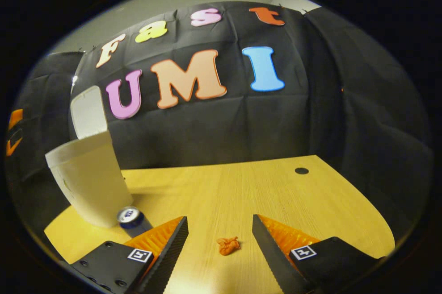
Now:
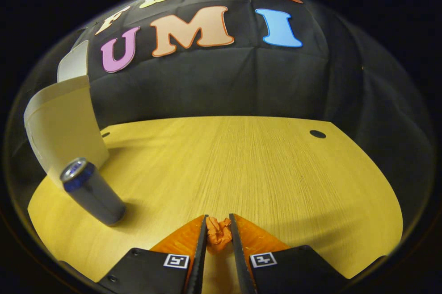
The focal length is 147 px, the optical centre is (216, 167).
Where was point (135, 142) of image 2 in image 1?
[153, 190]
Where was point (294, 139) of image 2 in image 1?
[281, 179]
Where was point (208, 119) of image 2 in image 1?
[211, 167]
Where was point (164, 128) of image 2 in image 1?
[176, 177]
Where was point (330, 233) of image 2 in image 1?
hidden
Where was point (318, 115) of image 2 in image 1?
[302, 152]
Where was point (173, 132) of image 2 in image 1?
[184, 181]
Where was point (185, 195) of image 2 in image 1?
[203, 230]
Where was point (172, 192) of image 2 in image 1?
[193, 228]
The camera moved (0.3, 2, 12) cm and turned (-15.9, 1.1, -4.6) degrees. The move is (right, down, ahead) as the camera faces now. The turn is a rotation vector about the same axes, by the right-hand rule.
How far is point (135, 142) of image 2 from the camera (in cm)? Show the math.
Match in image 1: (153, 190)
Lens distortion: too large to triangulate
Depth: about 41.4 cm
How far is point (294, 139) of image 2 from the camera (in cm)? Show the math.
Match in image 1: (281, 179)
Lens distortion: too large to triangulate
Depth: about 35.8 cm
